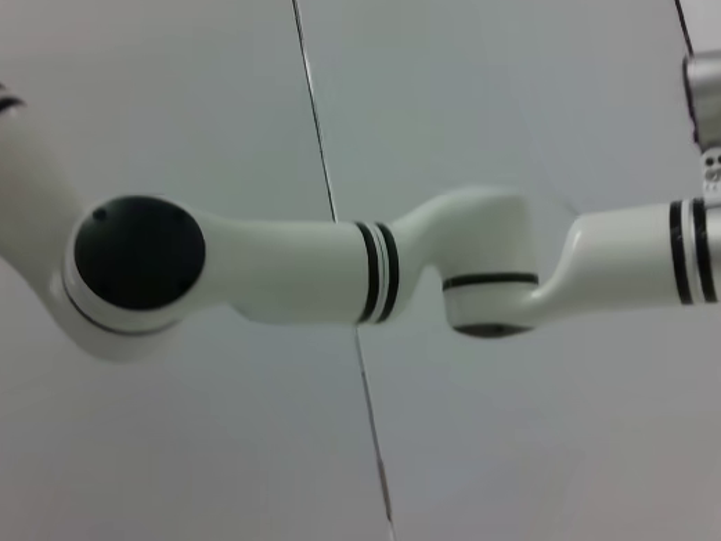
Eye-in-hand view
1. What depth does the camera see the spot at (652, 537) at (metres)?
0.82 metres.
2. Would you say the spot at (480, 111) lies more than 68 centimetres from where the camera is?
Yes.
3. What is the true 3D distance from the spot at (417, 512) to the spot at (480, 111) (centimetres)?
41 centimetres or so.
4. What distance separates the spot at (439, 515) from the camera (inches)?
I'd estimate 31 inches.
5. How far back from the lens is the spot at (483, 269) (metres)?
Looks like 0.52 metres.
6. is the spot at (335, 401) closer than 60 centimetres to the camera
No.
